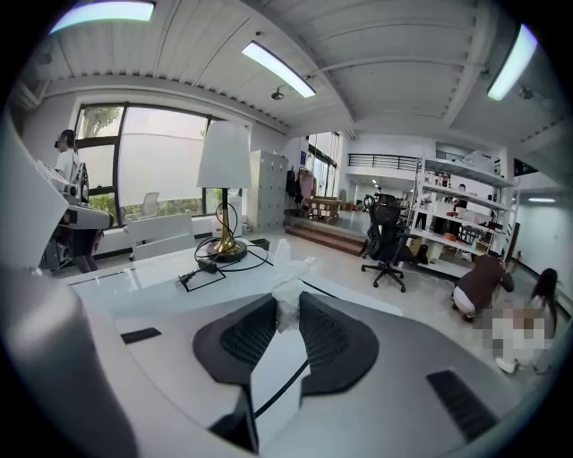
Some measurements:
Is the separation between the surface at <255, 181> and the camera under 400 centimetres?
yes

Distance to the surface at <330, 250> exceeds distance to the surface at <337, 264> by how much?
roughly 53 centimetres

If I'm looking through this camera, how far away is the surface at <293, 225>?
roughly 369 centimetres

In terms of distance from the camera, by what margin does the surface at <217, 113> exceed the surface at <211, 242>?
roughly 165 centimetres

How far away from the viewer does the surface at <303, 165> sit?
roughly 442 centimetres

